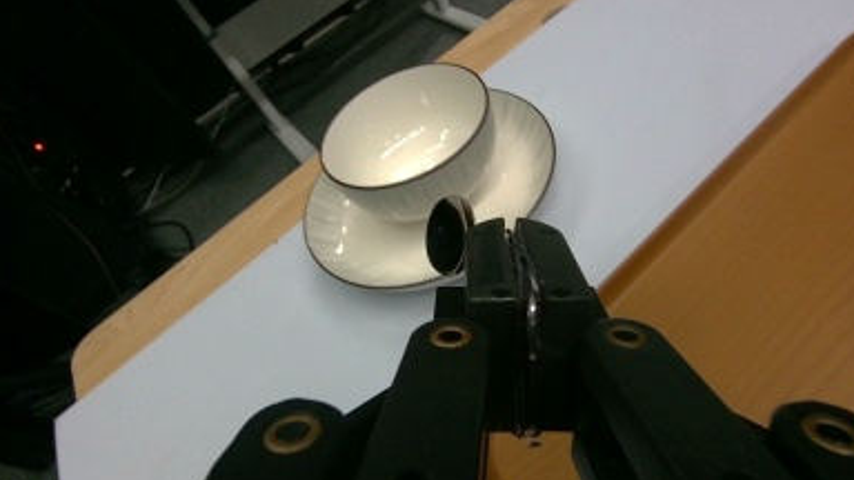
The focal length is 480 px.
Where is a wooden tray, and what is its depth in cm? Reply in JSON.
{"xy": [795, 223], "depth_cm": 25.3}
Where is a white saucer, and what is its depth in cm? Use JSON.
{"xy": [514, 170], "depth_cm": 33.7}
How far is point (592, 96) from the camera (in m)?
0.369
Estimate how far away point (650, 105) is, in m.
0.344
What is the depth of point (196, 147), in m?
1.580
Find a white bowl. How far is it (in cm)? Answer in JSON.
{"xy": [405, 134], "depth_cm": 34.8}
